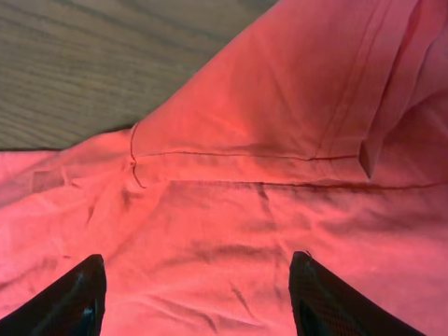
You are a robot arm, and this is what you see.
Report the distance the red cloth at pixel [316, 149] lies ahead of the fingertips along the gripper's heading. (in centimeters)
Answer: Around 7.7cm.
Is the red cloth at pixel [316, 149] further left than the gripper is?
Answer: No.
